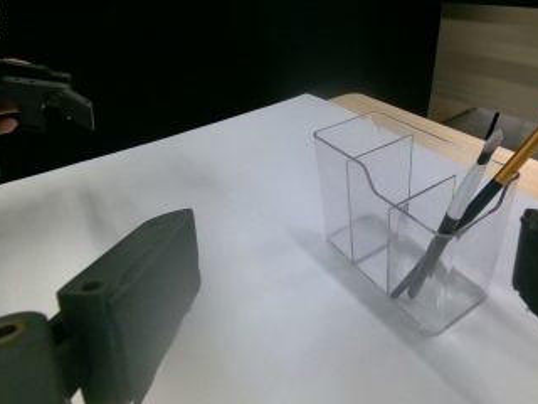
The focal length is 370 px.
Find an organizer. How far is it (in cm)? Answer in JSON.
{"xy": [392, 169], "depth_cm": 26.5}
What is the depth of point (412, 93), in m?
1.345
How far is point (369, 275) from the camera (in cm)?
27.1
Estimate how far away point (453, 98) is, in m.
1.628
